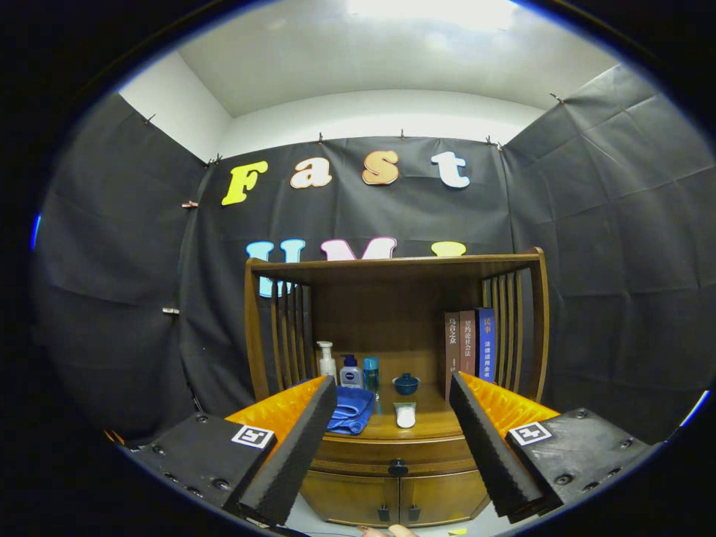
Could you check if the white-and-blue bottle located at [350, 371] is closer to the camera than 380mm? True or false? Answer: false
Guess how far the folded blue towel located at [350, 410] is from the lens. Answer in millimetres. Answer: 402mm
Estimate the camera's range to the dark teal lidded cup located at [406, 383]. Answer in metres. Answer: 0.553m
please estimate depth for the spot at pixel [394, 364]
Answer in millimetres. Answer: 678mm
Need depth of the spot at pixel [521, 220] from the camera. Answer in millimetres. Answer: 1071mm
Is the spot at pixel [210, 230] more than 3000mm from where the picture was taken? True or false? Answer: false
